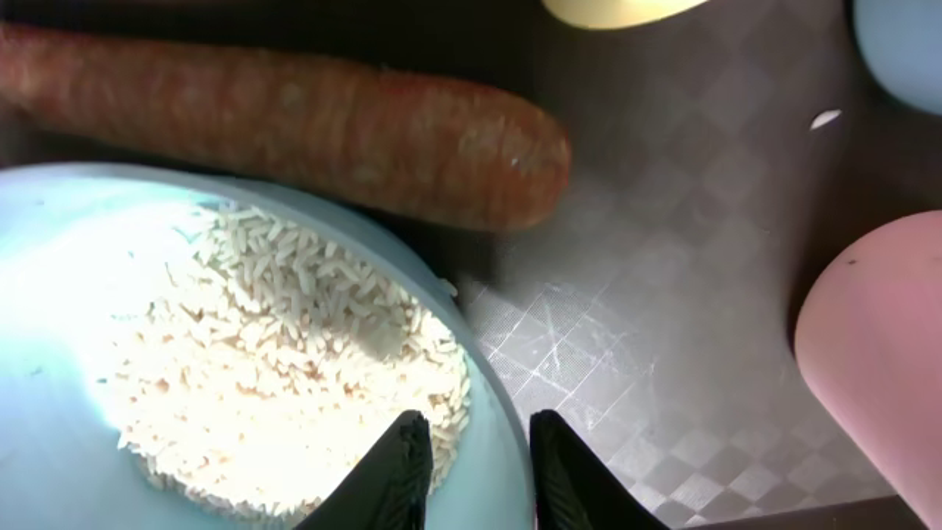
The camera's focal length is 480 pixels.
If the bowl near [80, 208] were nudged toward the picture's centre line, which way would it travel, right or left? Right.
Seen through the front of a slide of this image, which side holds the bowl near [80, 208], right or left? Left.
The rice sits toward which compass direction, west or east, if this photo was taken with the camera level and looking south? East.
